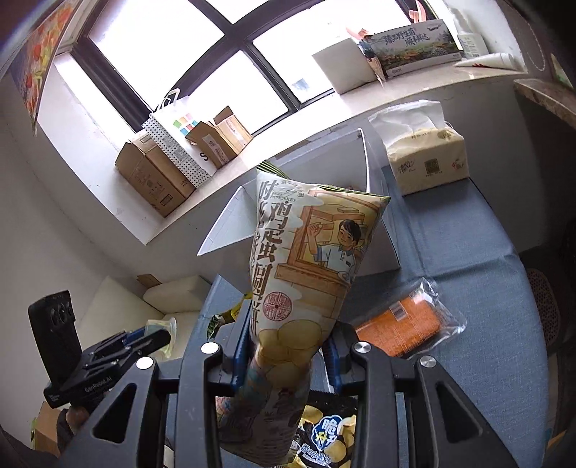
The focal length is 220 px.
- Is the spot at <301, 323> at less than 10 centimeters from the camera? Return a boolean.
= True
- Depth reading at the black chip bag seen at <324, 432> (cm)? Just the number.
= 15.8
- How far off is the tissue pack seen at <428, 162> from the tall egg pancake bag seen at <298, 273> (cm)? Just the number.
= 31.2
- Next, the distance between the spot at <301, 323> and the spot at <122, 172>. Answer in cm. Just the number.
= 112.2
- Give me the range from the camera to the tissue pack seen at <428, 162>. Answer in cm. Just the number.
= 26.4
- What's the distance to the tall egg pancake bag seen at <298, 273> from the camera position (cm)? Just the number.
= 8.4
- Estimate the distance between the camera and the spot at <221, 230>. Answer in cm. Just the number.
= 40.5
